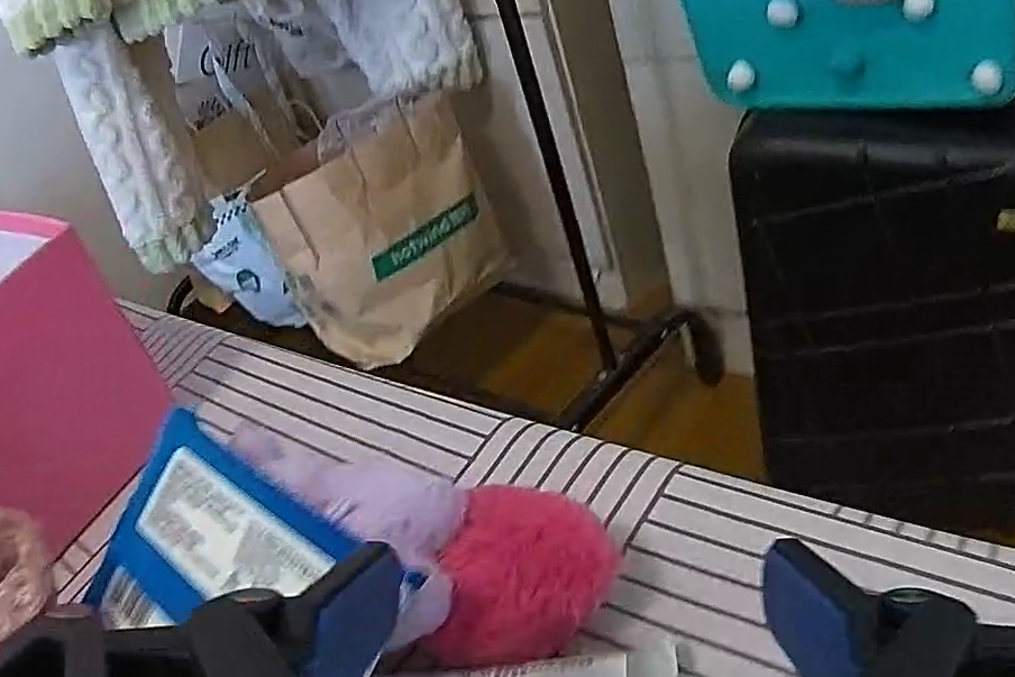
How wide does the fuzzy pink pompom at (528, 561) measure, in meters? The fuzzy pink pompom at (528, 561): about 0.042 m.
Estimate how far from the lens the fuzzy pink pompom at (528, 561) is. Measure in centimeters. Somewhere near 20.8 cm.
